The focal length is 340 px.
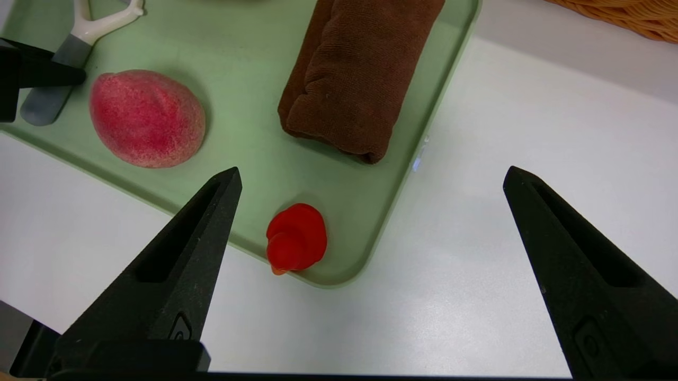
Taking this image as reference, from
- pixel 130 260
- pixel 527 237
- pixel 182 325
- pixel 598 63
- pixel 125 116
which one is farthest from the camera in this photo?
pixel 130 260

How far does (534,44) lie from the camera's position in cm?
26.2

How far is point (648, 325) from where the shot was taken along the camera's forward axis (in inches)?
2.38

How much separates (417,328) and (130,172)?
27.1cm

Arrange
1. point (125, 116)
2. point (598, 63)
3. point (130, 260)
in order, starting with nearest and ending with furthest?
point (125, 116) → point (598, 63) → point (130, 260)

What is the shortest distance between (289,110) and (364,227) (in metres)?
0.105

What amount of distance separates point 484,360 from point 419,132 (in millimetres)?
178

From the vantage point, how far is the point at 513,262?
25.5 centimetres

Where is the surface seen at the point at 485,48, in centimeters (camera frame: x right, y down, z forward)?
(11.2, -11.2, 26.6)

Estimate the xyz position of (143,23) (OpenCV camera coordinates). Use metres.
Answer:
(-0.176, -0.151, 0.302)

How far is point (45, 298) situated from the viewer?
0.304 m

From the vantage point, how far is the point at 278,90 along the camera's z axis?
28.3 centimetres

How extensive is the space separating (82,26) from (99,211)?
0.165 metres

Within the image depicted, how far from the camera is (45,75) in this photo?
26.6cm

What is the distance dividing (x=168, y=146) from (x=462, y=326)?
0.823 feet

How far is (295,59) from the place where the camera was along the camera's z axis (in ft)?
0.927

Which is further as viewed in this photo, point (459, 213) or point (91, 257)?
point (91, 257)

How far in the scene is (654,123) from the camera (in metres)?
0.248

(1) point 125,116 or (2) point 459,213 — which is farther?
(2) point 459,213

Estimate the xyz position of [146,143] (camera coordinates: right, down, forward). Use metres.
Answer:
(-0.132, -0.034, 0.232)

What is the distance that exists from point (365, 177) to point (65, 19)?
31.1cm

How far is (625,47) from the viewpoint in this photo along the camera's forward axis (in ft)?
0.832

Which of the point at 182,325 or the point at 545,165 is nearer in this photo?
the point at 182,325
